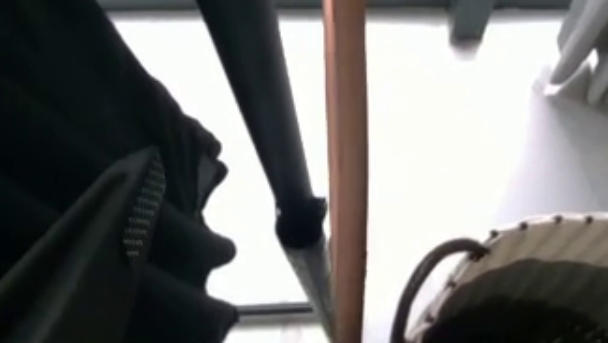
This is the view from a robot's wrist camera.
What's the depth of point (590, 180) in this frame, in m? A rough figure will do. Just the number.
1.03
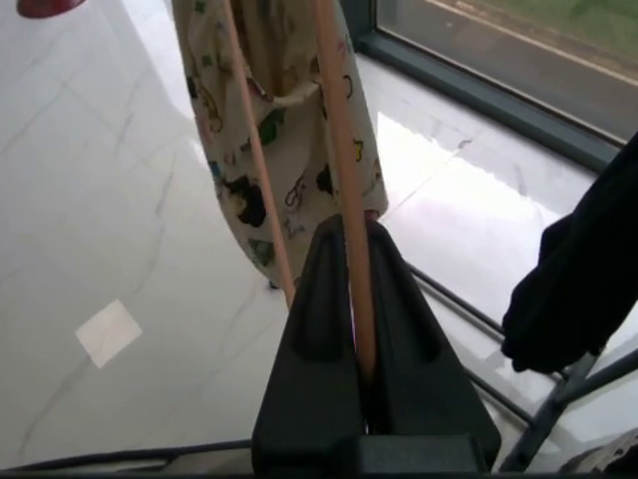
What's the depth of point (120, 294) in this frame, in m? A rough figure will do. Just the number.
1.21
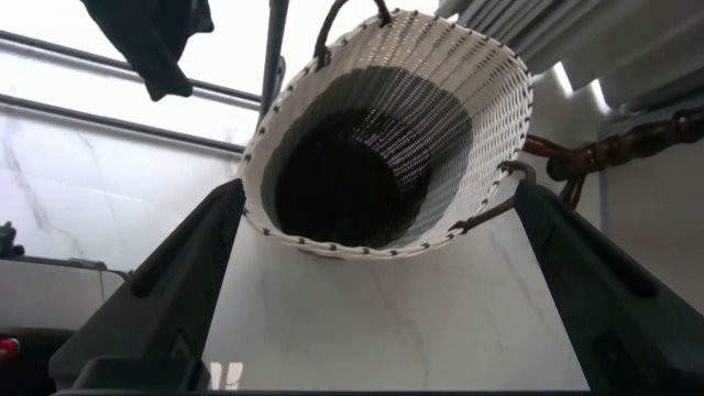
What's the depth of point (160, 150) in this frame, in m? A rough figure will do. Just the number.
0.82
